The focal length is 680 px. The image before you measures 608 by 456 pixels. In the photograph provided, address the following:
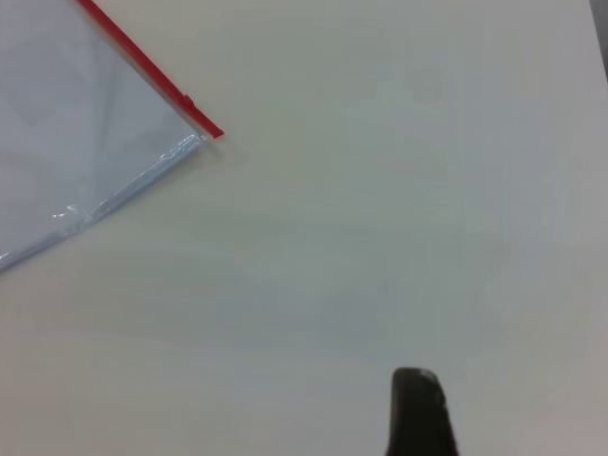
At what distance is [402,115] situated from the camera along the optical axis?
2.003ft

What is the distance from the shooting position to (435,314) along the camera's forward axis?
1.682ft

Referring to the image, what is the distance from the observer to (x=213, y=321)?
49.8 cm

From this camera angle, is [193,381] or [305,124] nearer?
[193,381]

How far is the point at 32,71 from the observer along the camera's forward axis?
1.991ft

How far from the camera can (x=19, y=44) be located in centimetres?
62.2

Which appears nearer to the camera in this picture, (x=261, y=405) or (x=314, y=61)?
(x=261, y=405)

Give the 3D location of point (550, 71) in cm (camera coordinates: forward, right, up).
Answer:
(65.1, 23.4, 14.8)

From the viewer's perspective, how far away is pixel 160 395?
469 mm

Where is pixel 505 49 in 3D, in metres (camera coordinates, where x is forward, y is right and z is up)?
(0.661, 0.195, 0.172)

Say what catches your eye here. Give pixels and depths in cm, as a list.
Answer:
- bag (50,146): 56.7 cm

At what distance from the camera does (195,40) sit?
0.641m

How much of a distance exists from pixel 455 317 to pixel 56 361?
0.291 metres

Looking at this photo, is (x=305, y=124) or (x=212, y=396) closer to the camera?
(x=212, y=396)

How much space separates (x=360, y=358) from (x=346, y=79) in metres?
0.270

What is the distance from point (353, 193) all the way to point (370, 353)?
140mm

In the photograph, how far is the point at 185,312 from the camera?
0.501m

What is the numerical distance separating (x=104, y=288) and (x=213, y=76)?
0.226 meters
